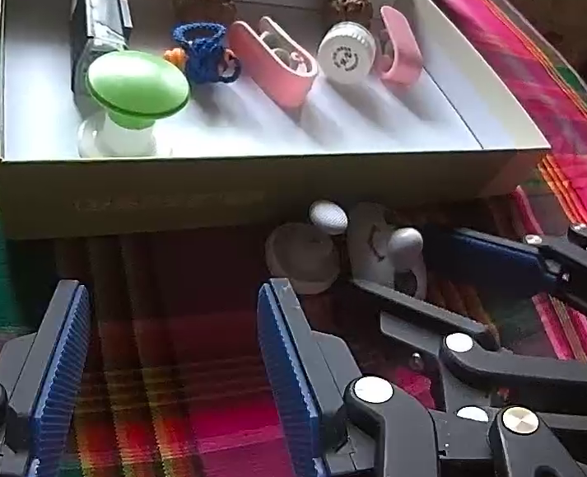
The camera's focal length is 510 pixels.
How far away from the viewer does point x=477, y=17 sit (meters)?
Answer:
That's 0.412 meters.
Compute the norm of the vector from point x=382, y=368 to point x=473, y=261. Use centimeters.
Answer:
5.2 centimeters or so.
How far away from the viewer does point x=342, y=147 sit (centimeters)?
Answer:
Around 21.8 centimeters.
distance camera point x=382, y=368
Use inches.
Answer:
Roughly 6.5 inches from the viewpoint.
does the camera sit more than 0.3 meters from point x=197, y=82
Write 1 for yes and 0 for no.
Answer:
0
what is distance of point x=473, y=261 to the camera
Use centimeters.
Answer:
Depth: 18.2 centimeters.
